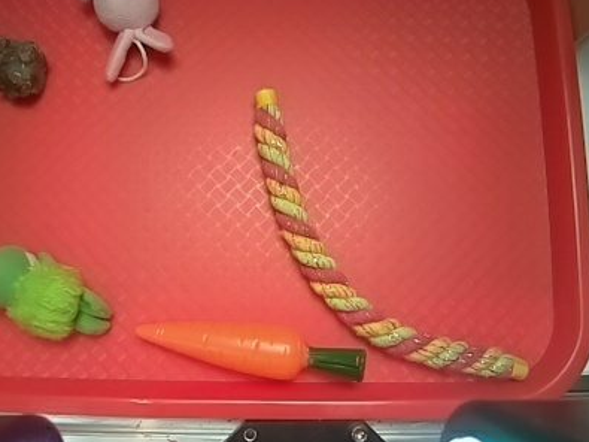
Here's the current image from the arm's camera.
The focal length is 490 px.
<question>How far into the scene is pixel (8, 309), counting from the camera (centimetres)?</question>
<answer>About 25.0 centimetres from the camera.</answer>
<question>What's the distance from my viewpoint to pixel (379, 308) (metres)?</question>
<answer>It's roughly 0.294 metres from the lens.</answer>
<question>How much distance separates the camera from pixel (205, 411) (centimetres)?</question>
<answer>26.6 centimetres.</answer>
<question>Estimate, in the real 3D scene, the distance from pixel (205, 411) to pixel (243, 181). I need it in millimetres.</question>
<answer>Around 137 millimetres, point to point.</answer>
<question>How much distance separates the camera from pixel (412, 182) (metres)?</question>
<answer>0.310 metres.</answer>
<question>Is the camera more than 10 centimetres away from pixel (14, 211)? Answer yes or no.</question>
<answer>Yes.</answer>
